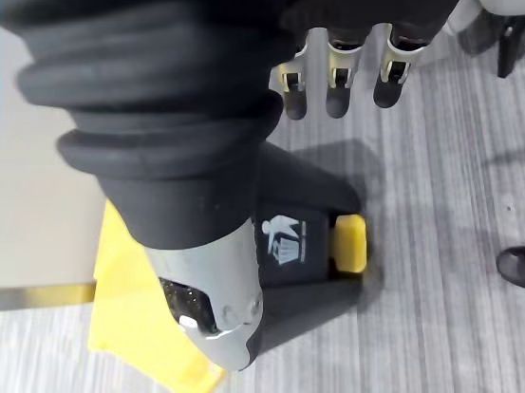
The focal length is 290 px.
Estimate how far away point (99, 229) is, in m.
0.514
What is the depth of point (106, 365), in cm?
111.5
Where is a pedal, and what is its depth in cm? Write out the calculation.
Location: (350, 242)
Endpoints: (349, 215), (349, 272)
Apparent size = 272 - 215 = 57 px
Real size: about 12.1 cm
Distance from the camera = focal length * real size / apparent size = 290 * 12.1 / 57 = 61.6 cm
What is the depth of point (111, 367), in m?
1.091
